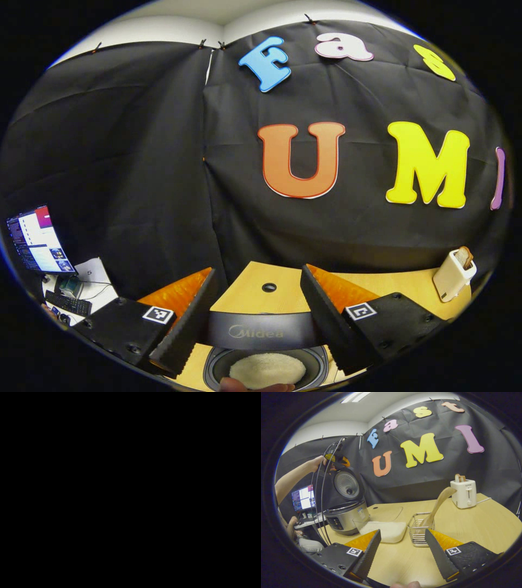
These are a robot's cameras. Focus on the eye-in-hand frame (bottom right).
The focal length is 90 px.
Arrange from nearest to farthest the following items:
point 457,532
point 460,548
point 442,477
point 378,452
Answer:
point 460,548
point 457,532
point 442,477
point 378,452

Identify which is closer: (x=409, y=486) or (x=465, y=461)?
(x=465, y=461)

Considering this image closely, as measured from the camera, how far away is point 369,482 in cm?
124.0

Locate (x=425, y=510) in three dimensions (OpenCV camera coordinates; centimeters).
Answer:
(22.7, 15.6, 55.6)

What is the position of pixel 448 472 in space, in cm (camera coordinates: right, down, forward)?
(43.9, -16.6, 58.7)

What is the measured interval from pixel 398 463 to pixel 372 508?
621mm

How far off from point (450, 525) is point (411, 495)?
573 mm

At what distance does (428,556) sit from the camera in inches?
6.54

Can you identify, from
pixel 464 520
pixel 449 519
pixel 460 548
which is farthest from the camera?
pixel 449 519

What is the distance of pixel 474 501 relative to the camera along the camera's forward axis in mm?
340

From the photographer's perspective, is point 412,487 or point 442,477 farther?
point 412,487

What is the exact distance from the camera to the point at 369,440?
3.796 feet

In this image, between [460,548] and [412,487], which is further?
[412,487]

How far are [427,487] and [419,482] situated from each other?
84mm

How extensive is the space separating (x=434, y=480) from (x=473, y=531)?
0.557 meters

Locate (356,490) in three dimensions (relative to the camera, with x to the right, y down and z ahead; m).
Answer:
(-0.217, 0.000, 0.532)

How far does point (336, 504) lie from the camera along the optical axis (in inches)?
42.22

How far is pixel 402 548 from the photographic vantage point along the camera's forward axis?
24.0 cm

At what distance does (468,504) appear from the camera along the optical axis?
351 millimetres

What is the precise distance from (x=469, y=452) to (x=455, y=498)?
1.438 ft

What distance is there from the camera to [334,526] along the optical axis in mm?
358

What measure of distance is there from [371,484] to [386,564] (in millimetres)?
1135

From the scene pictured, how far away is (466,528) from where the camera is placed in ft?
0.716
